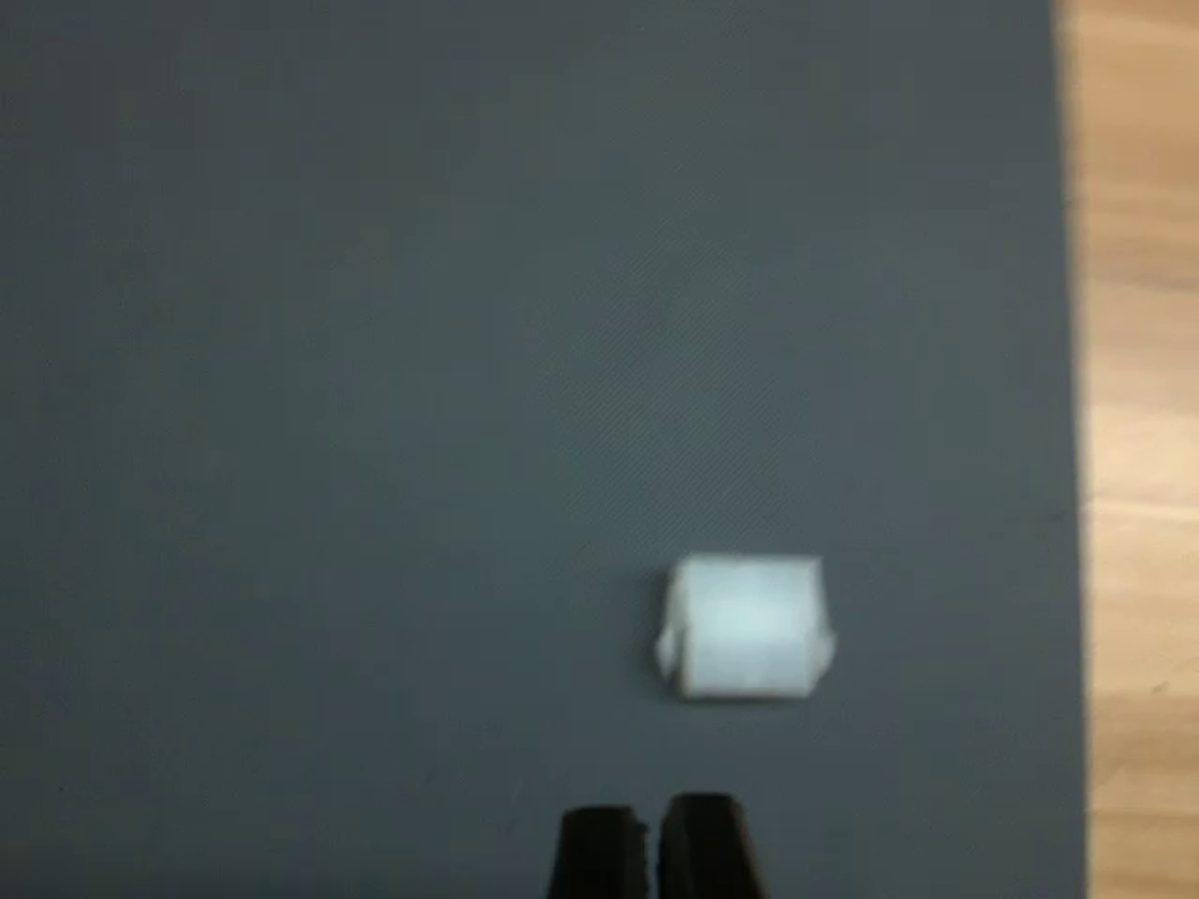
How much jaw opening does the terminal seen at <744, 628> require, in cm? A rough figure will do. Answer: 3 cm
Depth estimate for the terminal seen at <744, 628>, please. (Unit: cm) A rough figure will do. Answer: 20 cm
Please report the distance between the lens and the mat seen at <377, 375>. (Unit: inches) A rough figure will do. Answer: 8 in
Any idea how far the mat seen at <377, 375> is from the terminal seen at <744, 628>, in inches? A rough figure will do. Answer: 3 in
